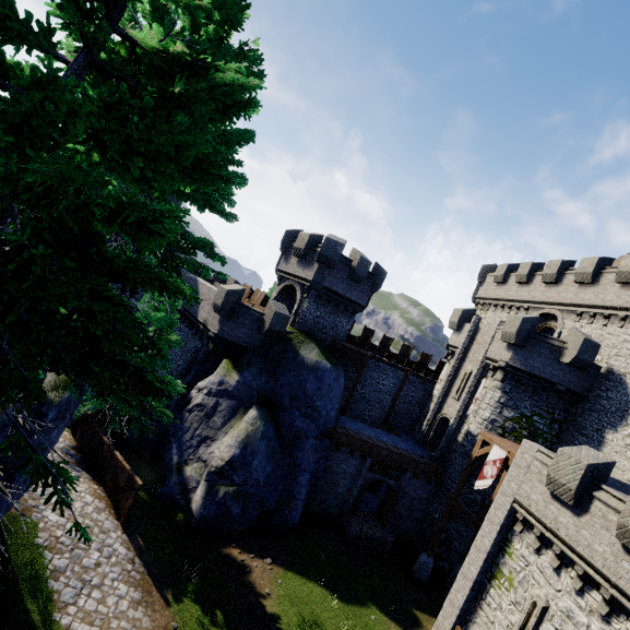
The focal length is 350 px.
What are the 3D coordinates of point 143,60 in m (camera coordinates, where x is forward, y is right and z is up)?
(5.07, -2.38, 3.52)

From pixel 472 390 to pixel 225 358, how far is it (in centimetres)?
1750

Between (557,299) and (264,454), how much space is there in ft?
78.3

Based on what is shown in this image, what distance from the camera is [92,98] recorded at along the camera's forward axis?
3.87 m

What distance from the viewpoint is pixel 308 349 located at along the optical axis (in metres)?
23.5

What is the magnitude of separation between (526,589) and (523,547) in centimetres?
151

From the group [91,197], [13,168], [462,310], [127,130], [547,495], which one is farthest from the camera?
[462,310]

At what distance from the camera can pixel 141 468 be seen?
20210mm

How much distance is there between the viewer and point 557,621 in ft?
40.8

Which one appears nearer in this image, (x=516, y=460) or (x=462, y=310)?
(x=516, y=460)

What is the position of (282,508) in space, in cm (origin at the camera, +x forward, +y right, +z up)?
(1998, -190, -1131)

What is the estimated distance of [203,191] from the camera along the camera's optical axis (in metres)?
9.31

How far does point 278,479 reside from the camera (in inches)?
776

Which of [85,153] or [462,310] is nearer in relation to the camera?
[85,153]

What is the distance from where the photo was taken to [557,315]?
2570cm

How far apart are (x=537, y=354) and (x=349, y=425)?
13137 mm

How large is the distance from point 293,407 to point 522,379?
48.8 ft

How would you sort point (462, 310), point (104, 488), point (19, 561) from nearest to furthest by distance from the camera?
point (19, 561), point (104, 488), point (462, 310)

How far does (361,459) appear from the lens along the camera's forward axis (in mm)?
22941

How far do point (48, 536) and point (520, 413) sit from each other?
24663 mm

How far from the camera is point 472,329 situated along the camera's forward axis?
27.4m

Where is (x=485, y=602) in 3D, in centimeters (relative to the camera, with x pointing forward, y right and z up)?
(1532, 782, -1320)

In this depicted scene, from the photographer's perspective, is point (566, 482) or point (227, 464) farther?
point (227, 464)
